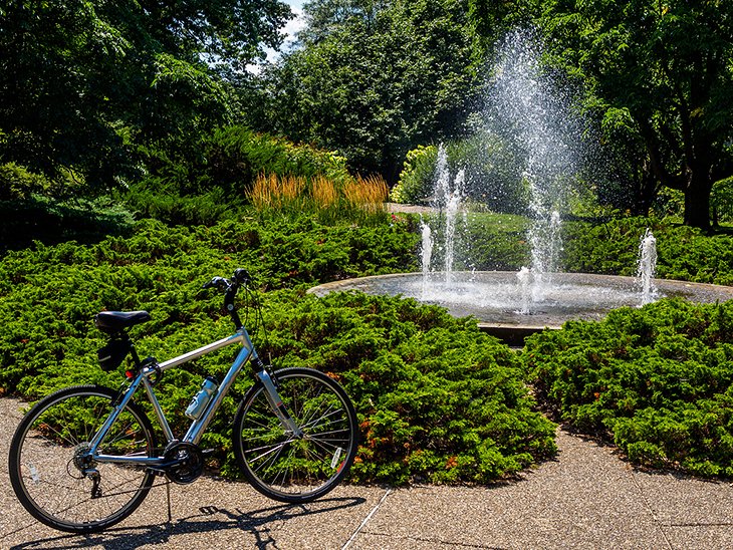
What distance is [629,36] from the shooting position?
630 inches

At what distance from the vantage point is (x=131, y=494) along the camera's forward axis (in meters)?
3.89

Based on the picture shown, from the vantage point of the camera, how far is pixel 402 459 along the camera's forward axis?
452cm

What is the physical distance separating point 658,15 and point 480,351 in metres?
12.4

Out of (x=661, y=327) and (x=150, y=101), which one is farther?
(x=150, y=101)

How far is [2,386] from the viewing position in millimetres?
6109

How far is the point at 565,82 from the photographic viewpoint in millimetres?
21375

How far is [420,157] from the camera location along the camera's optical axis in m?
29.7

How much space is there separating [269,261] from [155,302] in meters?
4.35

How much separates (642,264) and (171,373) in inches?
318

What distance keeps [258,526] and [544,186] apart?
22240 mm

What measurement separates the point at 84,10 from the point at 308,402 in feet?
30.1

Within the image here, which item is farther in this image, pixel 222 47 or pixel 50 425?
pixel 222 47

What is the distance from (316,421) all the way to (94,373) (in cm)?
191

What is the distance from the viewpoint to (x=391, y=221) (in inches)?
605

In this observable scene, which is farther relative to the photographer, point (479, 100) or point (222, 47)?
point (479, 100)

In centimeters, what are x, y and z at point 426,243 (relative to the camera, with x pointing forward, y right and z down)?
(1127, 82, -43)

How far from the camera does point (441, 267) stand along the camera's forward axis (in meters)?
13.3

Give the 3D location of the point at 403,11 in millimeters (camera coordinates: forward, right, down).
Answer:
(39062, 1740, -12513)

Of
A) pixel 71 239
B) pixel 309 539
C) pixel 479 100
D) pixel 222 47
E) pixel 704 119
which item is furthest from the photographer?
pixel 479 100

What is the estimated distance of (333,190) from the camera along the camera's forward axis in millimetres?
16203

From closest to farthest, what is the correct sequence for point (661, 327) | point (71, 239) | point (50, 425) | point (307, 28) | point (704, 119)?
point (50, 425) < point (661, 327) < point (71, 239) < point (704, 119) < point (307, 28)

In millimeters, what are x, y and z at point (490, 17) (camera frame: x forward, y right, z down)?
(22734, 3426, -7116)
